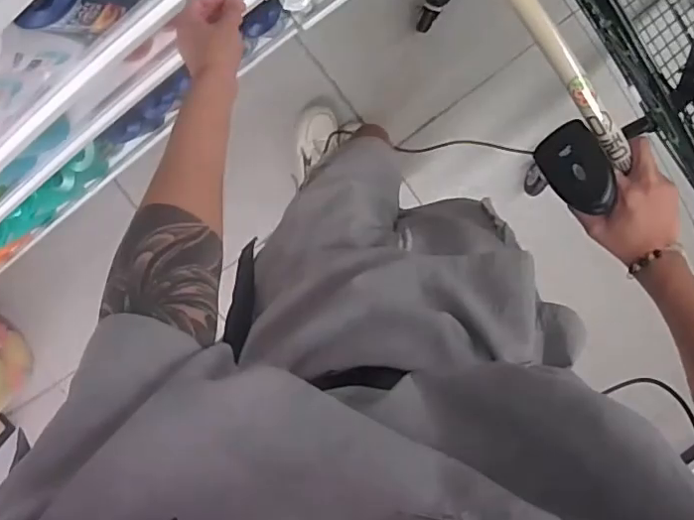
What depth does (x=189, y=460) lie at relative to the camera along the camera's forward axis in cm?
29.3

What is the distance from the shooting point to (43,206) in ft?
4.016

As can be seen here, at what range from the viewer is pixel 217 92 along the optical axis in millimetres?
525

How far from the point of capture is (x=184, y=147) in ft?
1.585

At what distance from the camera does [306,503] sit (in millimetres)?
294

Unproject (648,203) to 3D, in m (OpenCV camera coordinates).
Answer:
(0.295, -0.044, 0.549)

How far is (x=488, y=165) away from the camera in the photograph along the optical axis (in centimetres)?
140.8

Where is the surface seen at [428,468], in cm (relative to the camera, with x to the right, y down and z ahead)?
(4.6, 11.6, 32.5)

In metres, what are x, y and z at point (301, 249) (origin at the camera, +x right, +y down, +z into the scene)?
(-0.046, -0.011, 0.630)

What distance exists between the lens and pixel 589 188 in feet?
1.808

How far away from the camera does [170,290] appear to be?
39.3cm

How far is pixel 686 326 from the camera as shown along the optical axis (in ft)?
1.649
